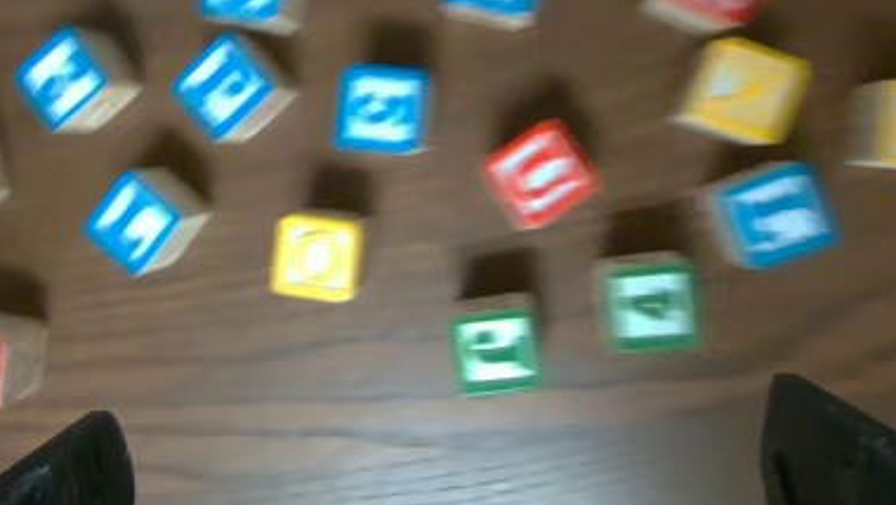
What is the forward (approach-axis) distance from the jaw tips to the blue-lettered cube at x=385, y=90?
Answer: 7.9 in
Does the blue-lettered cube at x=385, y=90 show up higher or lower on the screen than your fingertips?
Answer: higher
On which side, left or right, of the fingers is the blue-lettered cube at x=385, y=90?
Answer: left
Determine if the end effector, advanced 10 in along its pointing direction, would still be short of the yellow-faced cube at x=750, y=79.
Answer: no
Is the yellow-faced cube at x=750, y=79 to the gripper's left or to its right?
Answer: right
